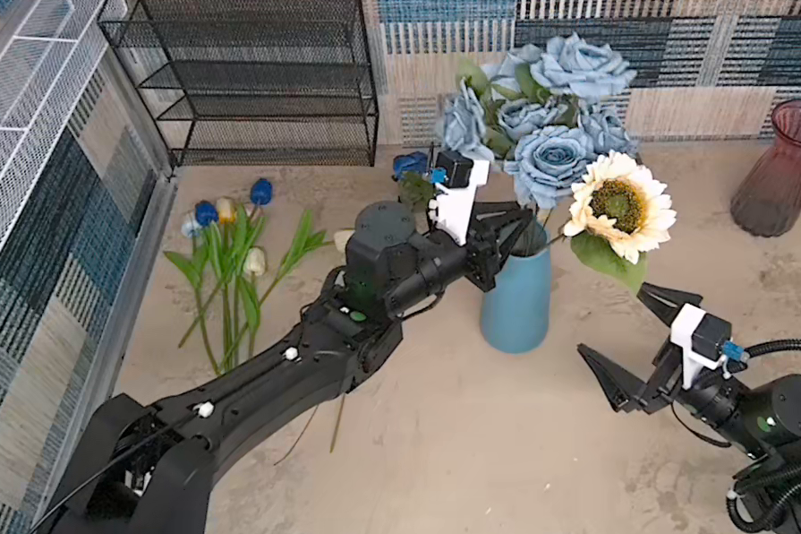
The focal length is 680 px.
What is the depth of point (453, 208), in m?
0.687
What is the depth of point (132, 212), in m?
1.168
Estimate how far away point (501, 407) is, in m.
0.936
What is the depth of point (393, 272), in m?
0.645
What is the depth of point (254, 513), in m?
0.837
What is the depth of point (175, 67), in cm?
109.8
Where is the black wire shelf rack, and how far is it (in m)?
(231, 64), 1.122 m
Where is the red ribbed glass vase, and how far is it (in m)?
(769, 197), 1.050 m
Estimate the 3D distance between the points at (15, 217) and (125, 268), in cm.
45.0
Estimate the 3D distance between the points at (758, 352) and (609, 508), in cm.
33.9
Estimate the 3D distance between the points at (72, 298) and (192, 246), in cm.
18.2
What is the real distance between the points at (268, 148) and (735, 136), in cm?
87.7
